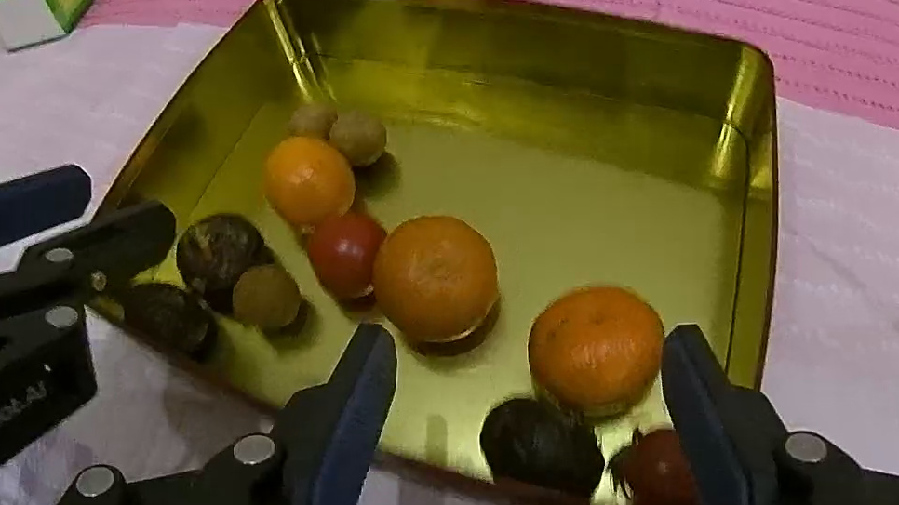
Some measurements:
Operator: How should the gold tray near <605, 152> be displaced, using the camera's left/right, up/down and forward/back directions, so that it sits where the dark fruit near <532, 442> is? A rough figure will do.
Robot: Left 3cm; down 8cm; back 10cm.
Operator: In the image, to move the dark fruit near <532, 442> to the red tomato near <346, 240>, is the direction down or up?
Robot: Up.
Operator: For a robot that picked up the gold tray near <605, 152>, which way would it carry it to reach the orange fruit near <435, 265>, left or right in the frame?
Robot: Left.
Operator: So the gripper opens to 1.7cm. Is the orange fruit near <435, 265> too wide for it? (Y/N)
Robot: Y.
